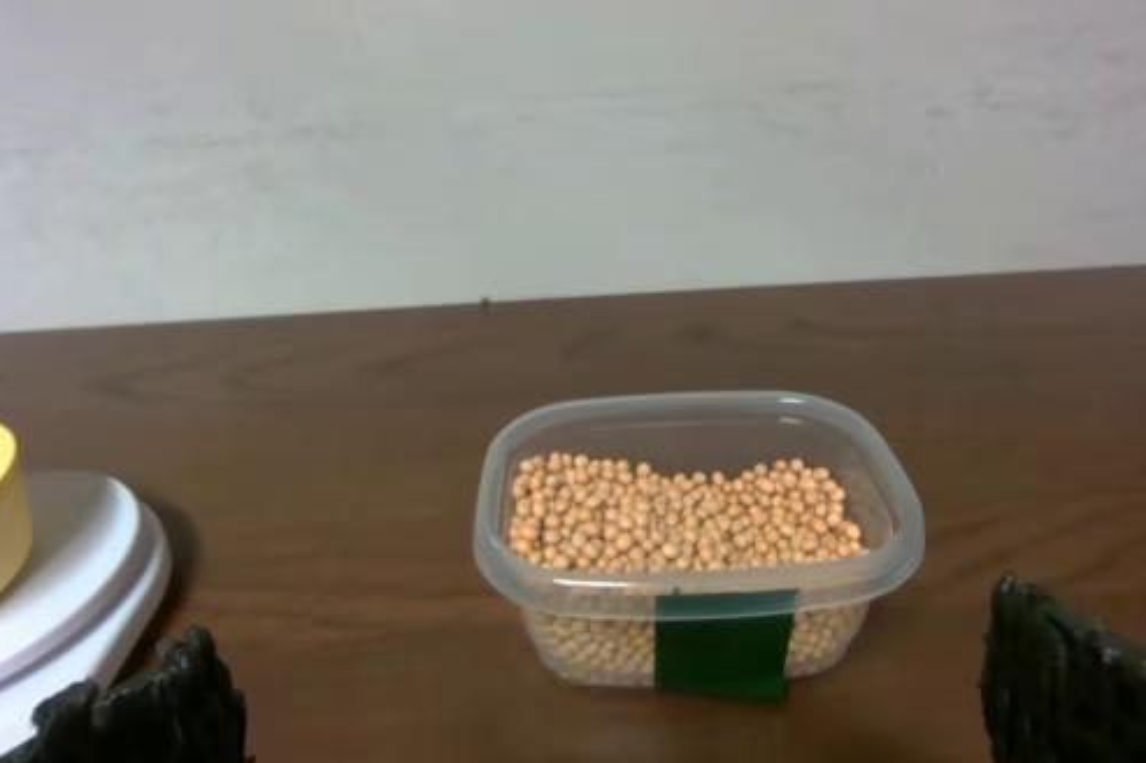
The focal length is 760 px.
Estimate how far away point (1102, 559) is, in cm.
34.0
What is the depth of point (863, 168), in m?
0.569
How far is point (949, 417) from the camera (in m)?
0.445
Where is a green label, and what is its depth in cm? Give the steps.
Location: (721, 654)
Endpoints: (656, 646), (786, 646)
Apparent span = 786 - 656 = 130 px
Physical span ≈ 4.6 cm
Depth = focal length × physical span / apparent span = 760 × 4.6 / 130 = 26.9 cm
